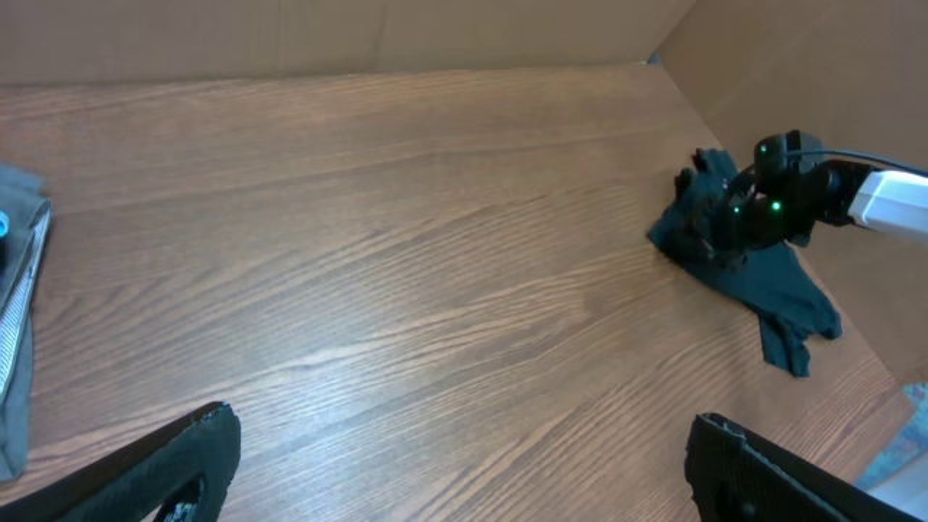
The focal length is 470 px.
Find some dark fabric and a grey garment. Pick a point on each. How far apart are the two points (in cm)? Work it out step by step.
Dark fabric: pixel (769, 283), depth ≈ 78.7 cm
Grey garment: pixel (23, 203), depth ≈ 39.8 cm
Offset in the image plane ≈ 89.1 cm
Depth offset = 78.7 − 39.8 = 38.9 cm
Distance = √(offset in the image plane² + depth offset²) = √(89.1² + 38.9²) = 97.2 cm
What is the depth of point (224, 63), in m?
0.574
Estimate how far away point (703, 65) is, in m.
0.965
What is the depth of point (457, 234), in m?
0.612
